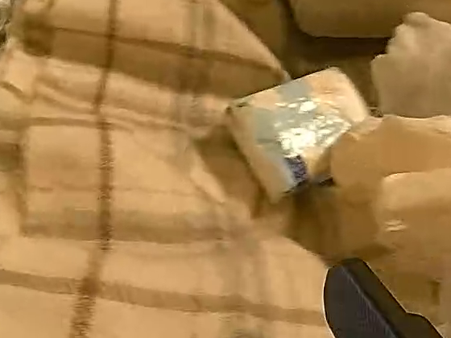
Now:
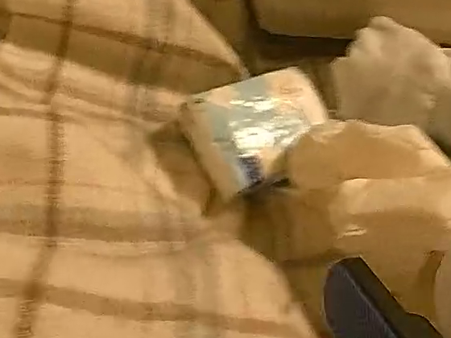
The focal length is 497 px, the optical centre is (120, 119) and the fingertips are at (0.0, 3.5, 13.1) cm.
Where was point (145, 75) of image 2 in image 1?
[189, 82]
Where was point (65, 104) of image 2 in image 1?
[113, 113]
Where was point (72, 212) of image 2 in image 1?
[123, 215]
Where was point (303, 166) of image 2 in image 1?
[344, 164]
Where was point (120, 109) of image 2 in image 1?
[166, 116]
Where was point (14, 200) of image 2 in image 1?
[66, 206]
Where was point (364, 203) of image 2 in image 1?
[402, 197]
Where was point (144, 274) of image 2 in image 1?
[194, 271]
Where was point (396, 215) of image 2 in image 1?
[435, 207]
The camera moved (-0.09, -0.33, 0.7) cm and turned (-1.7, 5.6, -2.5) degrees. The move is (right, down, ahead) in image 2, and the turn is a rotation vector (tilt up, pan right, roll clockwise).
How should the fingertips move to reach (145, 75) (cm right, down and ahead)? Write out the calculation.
Same point in image 1: (189, 82)
Lens distortion: small
Corrected for the turn = (189, 82) rotated by (1.7, -5.6, 2.5) degrees = (142, 69)
Shift in y = 69 - 75 = -6 px, too small to triangulate
Depth ≈ 26.4 cm
Right of the camera = (x - centre x) × depth / focal length = (145 - 120) × 26.4 / 497 = 1.3 cm
Down from the camera = (y - centre y) × depth / focal length = (75 - 119) × 26.4 / 497 = -2.3 cm
From the fingertips = (right, down, depth) - fingertips = (1.3, -2.3, 26.4) - (0.0, 3.5, 13.1) = (1.3, -5.8, 13.3) cm
Would the fingertips close on that exact spot? no
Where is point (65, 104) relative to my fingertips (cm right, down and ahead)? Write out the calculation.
Same point in image 1: (113, 113)
Lens distortion: small
Corrected for the turn = (113, 113) rotated by (1.7, -5.6, 2.5) degrees = (65, 97)
Shift in y = 97 - 104 = -7 px, too small to triangulate
Depth ≈ 24.1 cm
Right of the camera = (x - centre x) × depth / focal length = (65 - 120) × 24.1 / 497 = -2.7 cm
Down from the camera = (y - centre y) × depth / focal length = (104 - 119) × 24.1 / 497 = -0.7 cm
From the fingertips = (right, down, depth) - fingertips = (-2.7, -0.7, 24.1) - (0.0, 3.5, 13.1) = (-2.7, -4.2, 11.0) cm
Would the fingertips close on that exact spot? no
